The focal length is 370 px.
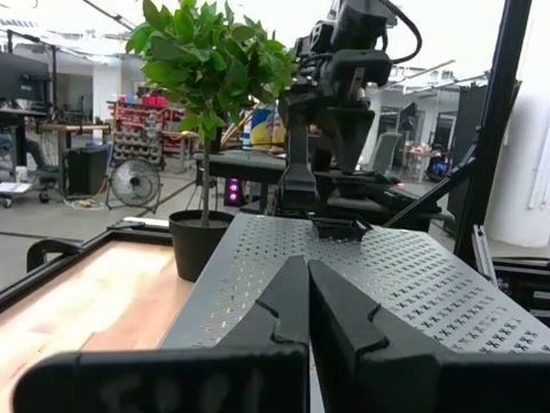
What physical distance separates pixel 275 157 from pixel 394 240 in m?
1.022

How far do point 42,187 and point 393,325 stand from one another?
4.395m

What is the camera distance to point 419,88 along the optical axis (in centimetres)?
410.6

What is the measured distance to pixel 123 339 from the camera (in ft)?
1.430

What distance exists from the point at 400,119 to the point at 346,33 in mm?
3988

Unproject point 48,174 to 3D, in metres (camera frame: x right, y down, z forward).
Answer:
(-2.275, -0.316, 3.719)

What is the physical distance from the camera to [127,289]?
1.843 feet

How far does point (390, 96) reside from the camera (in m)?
4.215

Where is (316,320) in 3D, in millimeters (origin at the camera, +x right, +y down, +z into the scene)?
(10, 26, 85)

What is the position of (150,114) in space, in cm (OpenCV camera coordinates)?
(-144.1, -106.9, 431.1)

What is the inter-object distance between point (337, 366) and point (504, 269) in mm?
877

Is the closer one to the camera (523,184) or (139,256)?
(139,256)

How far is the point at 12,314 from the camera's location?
0.459 metres

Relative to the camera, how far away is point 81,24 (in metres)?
4.293

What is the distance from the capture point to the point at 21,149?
371.4 cm

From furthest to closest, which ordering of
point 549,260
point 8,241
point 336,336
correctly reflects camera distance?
point 8,241
point 549,260
point 336,336

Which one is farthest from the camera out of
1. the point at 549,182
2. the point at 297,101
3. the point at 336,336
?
the point at 549,182

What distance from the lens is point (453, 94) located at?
4.026 m

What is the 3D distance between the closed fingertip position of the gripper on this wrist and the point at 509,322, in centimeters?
17.5

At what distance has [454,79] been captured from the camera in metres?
4.046

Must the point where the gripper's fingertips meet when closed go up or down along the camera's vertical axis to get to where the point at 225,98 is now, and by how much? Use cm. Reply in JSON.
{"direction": "up", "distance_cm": 16.8}

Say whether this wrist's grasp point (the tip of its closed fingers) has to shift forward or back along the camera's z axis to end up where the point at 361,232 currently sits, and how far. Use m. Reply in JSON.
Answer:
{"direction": "forward", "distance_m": 0.256}

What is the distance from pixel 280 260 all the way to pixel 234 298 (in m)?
0.071

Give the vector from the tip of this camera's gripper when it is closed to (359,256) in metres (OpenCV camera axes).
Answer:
(0.061, 0.022, 0.205)

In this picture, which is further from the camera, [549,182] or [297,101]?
[549,182]

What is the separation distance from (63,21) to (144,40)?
15.756ft

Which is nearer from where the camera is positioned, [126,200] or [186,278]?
[186,278]
